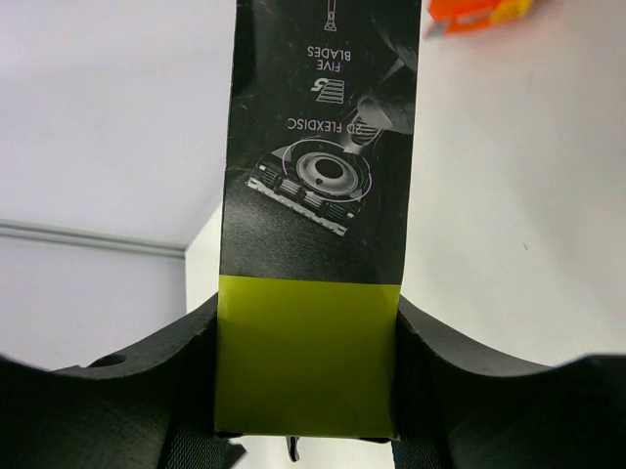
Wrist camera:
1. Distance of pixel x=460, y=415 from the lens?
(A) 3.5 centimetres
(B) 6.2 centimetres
(B)
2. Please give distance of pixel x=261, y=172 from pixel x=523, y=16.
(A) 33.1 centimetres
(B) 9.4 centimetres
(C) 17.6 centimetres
(A)
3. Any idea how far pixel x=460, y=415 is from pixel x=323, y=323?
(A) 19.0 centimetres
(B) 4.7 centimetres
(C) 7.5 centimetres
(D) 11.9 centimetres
(B)
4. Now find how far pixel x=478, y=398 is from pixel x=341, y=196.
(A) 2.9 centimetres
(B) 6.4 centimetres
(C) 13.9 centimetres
(B)
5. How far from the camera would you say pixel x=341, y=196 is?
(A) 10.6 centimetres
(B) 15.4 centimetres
(A)
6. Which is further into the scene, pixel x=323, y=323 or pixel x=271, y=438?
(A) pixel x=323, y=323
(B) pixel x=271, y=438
(B)
